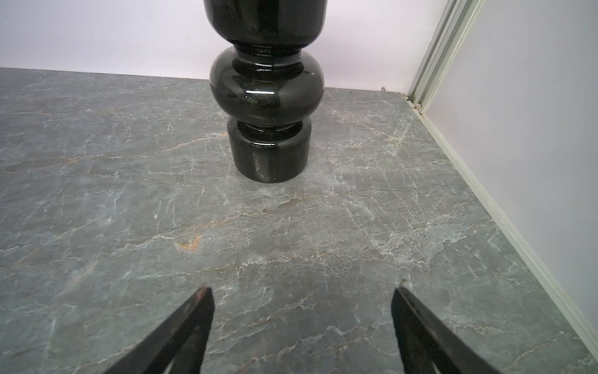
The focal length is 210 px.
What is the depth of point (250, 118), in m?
0.173
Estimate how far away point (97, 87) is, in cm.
34.2
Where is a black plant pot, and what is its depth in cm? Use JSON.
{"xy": [248, 84], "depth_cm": 16.3}
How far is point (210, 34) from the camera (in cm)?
34.7
